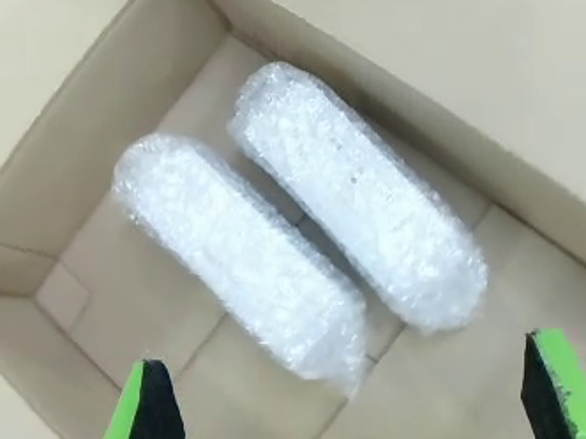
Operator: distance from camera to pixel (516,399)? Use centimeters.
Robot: 35.7 cm
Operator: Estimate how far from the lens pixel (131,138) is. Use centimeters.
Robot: 42.2 cm
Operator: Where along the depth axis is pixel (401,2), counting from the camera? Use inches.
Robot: 11.8 in
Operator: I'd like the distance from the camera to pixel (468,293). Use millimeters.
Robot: 305 mm
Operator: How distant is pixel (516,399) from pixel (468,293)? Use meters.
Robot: 0.100 m
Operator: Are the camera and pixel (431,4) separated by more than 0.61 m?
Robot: Nope
